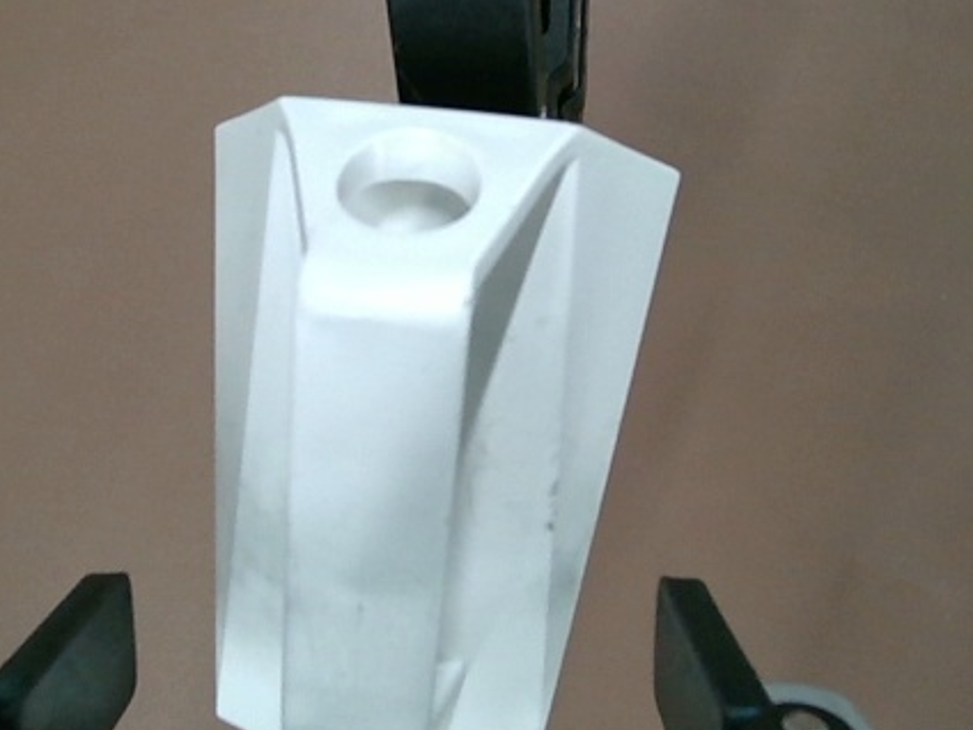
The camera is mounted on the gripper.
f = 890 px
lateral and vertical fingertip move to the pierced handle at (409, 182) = Right by 0.3 cm, up by 8.2 cm.
